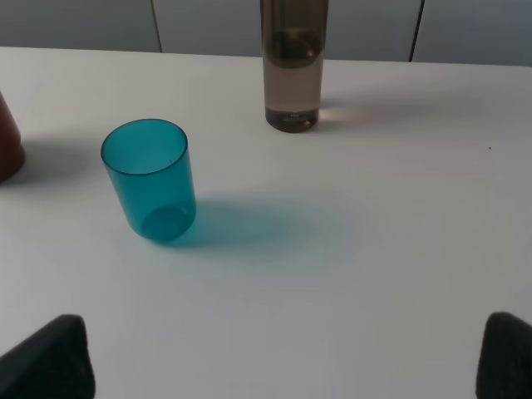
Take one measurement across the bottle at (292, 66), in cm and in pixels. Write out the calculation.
Real size ≈ 6.0 cm
Endpoints: (263, 66), (322, 66)
Size in pixels = 322 - 263 = 59 px
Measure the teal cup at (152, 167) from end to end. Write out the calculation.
Real size ≈ 11.1 cm
Endpoints: (133, 121), (180, 235)
Size in pixels = √((180 - 133)² + (235 - 121)²) = 123 px
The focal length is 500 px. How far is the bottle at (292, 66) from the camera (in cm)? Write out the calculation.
Depth = focal length · real size / size in pixels = 500 · 6.0 / 59 = 50.8 cm
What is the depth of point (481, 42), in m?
0.801
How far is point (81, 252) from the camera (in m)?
0.456
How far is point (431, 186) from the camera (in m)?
0.519
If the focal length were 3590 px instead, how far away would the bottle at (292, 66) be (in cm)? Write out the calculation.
Depth = focal length · real size / size in pixels = 3590 · 6.0 / 59 = 365.1 cm
